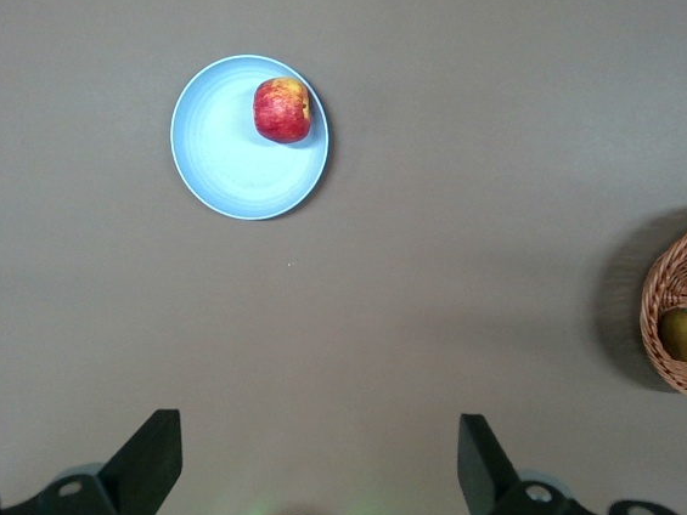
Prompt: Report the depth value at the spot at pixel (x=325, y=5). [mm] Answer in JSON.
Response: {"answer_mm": 576}

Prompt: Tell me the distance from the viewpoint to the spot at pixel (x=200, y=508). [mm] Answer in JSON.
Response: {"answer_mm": 711}

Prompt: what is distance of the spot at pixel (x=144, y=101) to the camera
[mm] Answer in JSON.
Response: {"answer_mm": 613}

